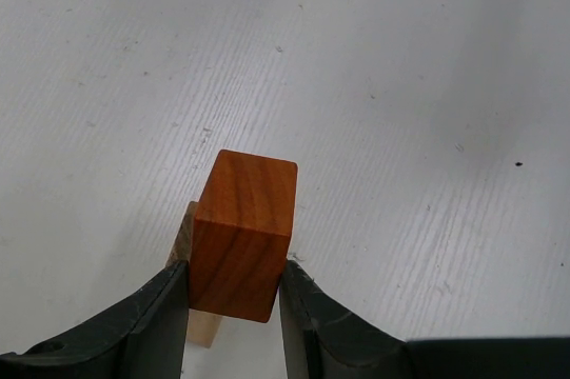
Q1. Teleop here, how wide is the reddish-brown wooden block @ column 243, row 216 so I can set the jaws in centimetres? Digits only.
A1. 2.9

Q2. Depth reading at the reddish-brown wooden block @ column 243, row 216 in centimetres? Digits only.
A2. 12.4

Q3. Next: overall length of the reddish-brown wooden block @ column 243, row 216. Report lengths in centimetres. Digits only.
A3. 5.7

